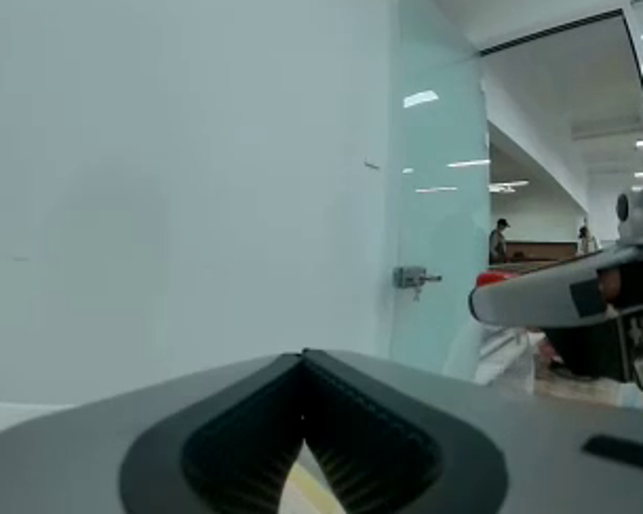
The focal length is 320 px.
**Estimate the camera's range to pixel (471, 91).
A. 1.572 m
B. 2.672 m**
A

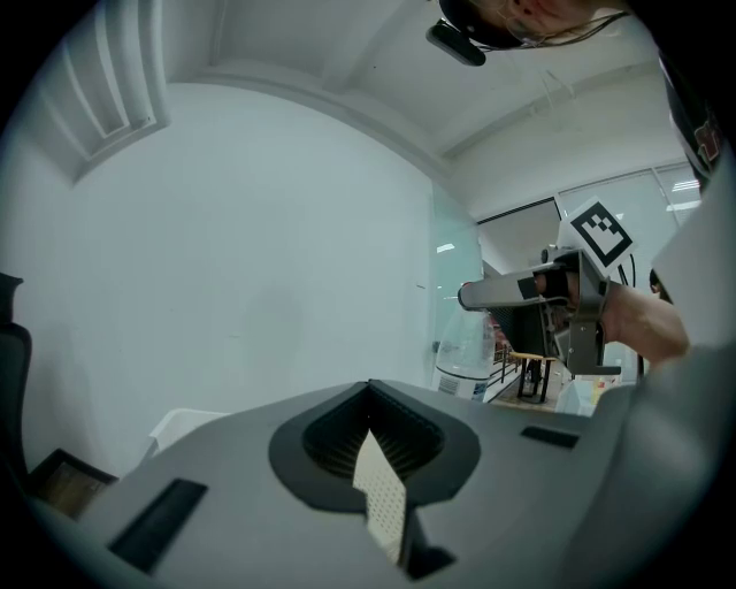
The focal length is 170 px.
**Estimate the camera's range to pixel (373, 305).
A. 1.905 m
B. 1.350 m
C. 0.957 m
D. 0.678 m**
C

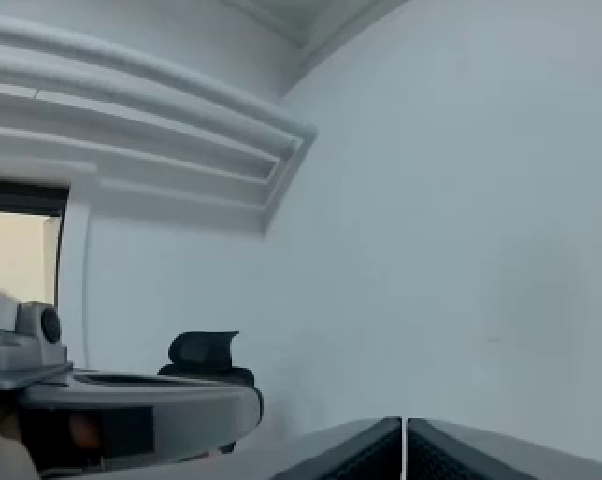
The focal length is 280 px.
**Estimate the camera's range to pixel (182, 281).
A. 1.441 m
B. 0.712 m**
A

